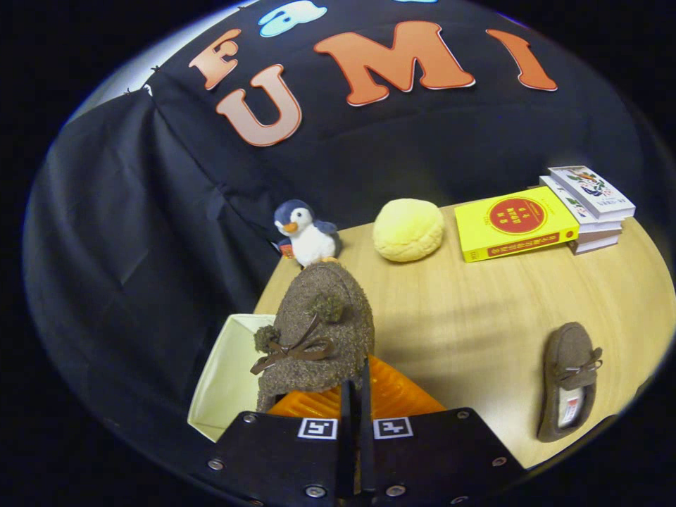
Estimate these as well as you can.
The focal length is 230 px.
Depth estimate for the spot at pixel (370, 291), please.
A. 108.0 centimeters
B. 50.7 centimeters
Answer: B. 50.7 centimeters
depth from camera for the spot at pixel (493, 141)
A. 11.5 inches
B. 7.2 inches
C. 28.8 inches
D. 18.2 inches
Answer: D. 18.2 inches
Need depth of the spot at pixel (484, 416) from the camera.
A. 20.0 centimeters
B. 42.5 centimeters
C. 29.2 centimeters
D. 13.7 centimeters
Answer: A. 20.0 centimeters
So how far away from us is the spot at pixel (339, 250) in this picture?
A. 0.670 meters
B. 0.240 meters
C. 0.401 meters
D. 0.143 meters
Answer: A. 0.670 meters
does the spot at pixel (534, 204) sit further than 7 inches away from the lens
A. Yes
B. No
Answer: A. Yes
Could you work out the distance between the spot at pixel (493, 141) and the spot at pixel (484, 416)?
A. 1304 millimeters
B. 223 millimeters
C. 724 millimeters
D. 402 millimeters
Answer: C. 724 millimeters
